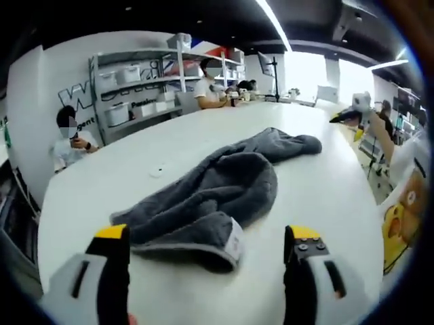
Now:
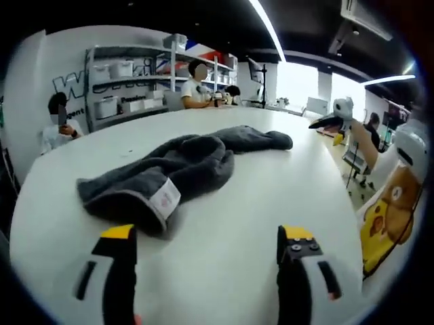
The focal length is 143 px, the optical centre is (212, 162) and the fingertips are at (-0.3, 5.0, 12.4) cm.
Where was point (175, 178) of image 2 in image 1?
[231, 211]
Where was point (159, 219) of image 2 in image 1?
[231, 263]
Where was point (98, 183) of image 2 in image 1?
[137, 218]
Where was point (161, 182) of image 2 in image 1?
[228, 225]
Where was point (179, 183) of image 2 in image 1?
[236, 215]
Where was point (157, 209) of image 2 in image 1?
[231, 255]
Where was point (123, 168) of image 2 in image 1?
[161, 197]
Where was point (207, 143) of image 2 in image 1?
[252, 162]
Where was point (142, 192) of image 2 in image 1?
[215, 245]
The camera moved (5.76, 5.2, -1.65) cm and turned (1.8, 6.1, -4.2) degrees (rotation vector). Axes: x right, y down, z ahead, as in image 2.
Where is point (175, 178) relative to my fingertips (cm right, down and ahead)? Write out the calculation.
Match in image 1: (231, 211)
Lens distortion: small
With the camera's turn undone = (231, 211) rotated by (-1.8, -6.1, 4.2) degrees = (212, 216)
Disparity in y = 216 − 178 = 38 px
Pixels from centre = 216 − 162 = 54 px
Depth = (focal length × move down − pixels from centre × move ahead) ÷ disparity = (143 × 5.2 − 54 × (-1.65)) ÷ 38 = (743.6 − (-89.1)) ÷ 38 = 832.7 ÷ 38 = 21.9 cm
Right of the camera ≈ -5.9 cm
Down from the camera ≈ 2.5 cm
From the fingertips = (right, down, depth) − fingertips = (-5.9, 2.5, 21.9) − (-0.3, 5.0, 12.4) = (-5.6, -2.5, 9.5) cm
Between the fingers? no
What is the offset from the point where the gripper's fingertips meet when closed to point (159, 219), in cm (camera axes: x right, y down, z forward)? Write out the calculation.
Match in image 1: (231, 263)
Lens distortion: too large to triangulate
Depth ≈ 13.7 cm
Right of the camera ≈ -5.8 cm
Down from the camera ≈ 6.1 cm
From the fingertips = (right, down, depth) − fingertips = (-5.8, 6.1, 13.7) − (-0.3, 5.0, 12.4) = (-5.5, 1.1, 1.3) cm
Between the fingers? no
